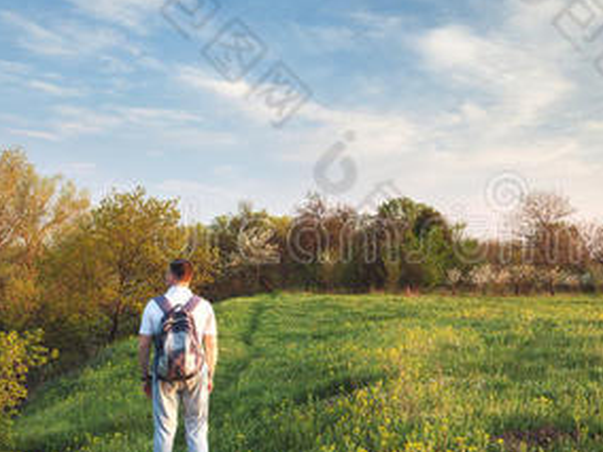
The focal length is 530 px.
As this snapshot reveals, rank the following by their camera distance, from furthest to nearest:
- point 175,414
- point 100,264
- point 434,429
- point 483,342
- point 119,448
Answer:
point 100,264 > point 483,342 > point 119,448 > point 175,414 > point 434,429

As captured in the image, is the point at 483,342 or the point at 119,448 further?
the point at 483,342

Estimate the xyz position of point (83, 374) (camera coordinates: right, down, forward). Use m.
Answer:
(-8.35, 6.00, 23.63)

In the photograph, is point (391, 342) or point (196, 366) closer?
point (196, 366)

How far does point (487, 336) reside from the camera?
1444cm

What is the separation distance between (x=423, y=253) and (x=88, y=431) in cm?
3243

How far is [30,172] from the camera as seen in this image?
40930 mm

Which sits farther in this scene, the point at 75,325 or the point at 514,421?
the point at 75,325

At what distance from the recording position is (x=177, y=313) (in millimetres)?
7521

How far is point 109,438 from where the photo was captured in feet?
38.3

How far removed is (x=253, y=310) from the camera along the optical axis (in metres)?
31.0

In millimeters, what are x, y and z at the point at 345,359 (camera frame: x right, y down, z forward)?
(1145, 3185, 12656)

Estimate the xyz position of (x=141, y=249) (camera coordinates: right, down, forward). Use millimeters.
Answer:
(-9248, 1469, 35050)

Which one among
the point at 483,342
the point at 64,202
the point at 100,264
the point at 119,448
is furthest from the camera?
the point at 64,202

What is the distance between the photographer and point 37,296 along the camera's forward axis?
128 feet

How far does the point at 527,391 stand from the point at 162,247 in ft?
97.8

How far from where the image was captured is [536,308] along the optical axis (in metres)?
22.3

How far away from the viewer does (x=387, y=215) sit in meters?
47.4

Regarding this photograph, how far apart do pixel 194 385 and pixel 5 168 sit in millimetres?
37645

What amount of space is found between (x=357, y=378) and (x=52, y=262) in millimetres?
31884

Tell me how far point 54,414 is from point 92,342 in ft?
78.5

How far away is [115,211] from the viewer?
3577 centimetres

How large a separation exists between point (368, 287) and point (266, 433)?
122 ft
